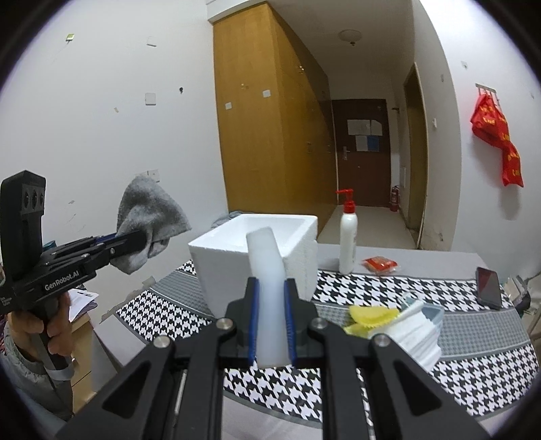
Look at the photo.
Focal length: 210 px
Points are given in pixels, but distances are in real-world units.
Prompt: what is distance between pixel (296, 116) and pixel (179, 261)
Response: 1.5 metres.

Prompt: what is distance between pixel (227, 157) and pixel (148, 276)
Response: 1.1 metres.

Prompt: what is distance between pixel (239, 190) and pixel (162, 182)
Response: 0.7 metres.

